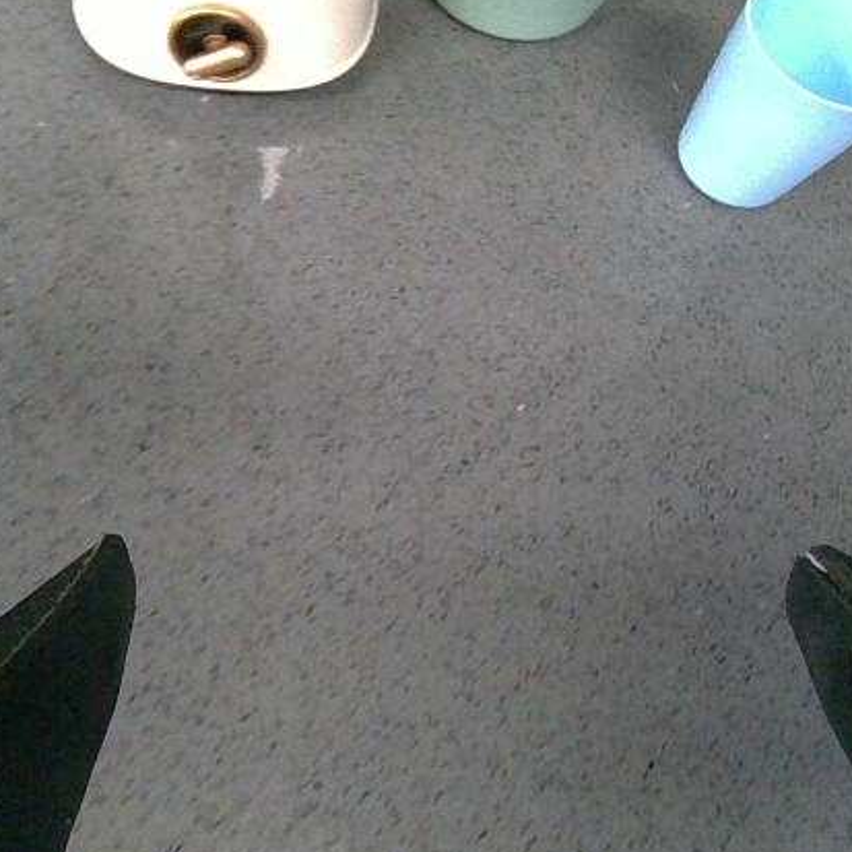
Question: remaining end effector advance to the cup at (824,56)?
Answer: 12.4 in

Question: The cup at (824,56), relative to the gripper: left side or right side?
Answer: right

